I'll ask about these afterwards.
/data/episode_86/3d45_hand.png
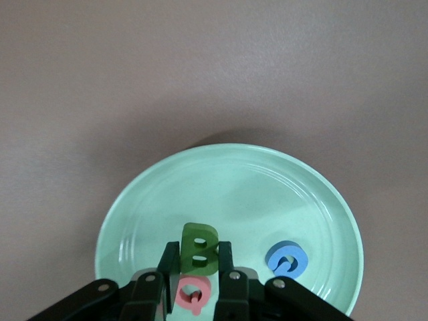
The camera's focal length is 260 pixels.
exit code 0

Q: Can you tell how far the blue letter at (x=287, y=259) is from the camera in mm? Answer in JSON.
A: {"answer_mm": 208}
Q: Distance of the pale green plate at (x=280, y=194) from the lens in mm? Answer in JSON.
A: {"answer_mm": 200}
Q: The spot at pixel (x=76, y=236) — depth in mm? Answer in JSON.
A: {"answer_mm": 215}
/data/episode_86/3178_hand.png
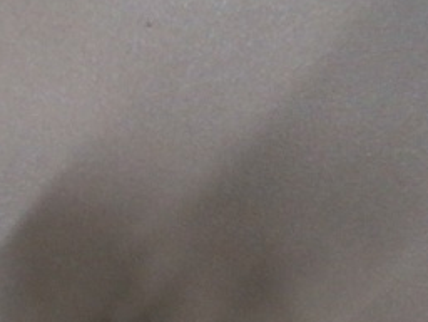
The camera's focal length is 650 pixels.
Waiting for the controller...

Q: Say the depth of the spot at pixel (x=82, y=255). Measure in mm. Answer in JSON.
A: {"answer_mm": 151}
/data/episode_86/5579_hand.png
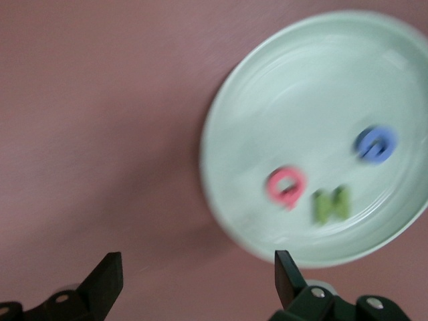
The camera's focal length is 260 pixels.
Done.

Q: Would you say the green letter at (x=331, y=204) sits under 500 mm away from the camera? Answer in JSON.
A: {"answer": true}
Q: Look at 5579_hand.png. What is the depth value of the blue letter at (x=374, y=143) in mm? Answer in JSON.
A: {"answer_mm": 216}
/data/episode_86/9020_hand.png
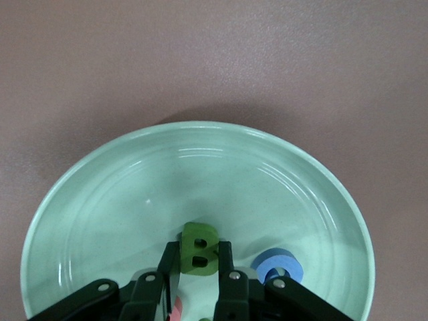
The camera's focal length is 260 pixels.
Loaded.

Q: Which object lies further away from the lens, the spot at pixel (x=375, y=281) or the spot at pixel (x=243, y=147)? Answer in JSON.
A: {"answer": "spot at pixel (x=375, y=281)"}
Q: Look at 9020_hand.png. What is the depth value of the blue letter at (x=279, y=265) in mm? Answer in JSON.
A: {"answer_mm": 160}
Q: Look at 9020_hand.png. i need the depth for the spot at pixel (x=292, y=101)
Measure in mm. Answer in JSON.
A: {"answer_mm": 147}
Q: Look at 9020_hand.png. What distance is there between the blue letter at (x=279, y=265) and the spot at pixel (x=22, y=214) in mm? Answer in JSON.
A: {"answer_mm": 164}
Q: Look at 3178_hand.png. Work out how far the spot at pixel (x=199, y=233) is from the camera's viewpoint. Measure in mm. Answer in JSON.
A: {"answer_mm": 151}
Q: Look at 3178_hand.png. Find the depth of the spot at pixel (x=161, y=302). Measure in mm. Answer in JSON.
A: {"answer_mm": 153}
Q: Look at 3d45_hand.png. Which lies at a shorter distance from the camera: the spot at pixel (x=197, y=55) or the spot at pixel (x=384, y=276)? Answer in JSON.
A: {"answer": "spot at pixel (x=197, y=55)"}
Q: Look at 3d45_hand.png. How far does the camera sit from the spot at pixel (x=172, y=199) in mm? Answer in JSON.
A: {"answer_mm": 202}
